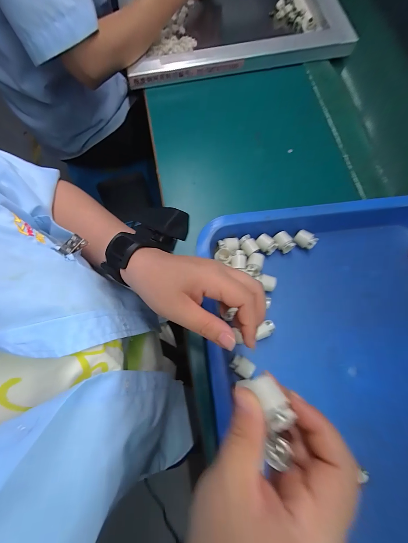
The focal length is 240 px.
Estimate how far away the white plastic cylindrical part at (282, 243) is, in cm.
33.5
